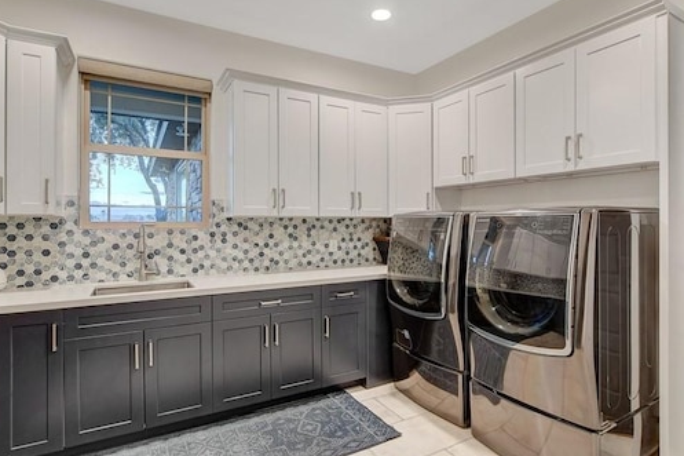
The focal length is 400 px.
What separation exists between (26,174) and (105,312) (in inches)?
36.6

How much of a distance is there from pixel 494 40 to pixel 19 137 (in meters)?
3.45

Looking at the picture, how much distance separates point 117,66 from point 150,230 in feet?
3.88

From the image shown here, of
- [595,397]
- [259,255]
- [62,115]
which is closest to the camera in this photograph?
[595,397]

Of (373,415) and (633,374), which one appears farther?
(373,415)

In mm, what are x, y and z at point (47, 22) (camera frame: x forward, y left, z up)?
(2691, 1935, 1353)

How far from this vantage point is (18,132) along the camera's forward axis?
2.36 metres

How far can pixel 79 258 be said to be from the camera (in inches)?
110

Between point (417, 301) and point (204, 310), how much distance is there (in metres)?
1.44

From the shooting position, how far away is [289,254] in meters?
3.54

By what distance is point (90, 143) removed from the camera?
2914mm

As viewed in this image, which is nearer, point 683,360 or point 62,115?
point 683,360

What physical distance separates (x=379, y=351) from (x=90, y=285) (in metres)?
2.12

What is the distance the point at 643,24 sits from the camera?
6.75 feet

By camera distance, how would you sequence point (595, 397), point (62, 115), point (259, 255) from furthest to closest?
1. point (259, 255)
2. point (62, 115)
3. point (595, 397)

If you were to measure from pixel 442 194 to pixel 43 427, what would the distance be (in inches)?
125

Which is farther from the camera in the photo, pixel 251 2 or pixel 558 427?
pixel 251 2

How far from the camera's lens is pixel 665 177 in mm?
2013

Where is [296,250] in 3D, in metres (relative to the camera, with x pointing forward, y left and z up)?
(3.58, 0.39, -0.19)

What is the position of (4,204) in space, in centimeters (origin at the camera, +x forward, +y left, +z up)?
(231, 188, 13)

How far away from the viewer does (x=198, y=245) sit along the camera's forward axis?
3168 mm

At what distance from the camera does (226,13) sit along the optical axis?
9.83ft

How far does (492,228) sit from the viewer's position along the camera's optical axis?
234 cm
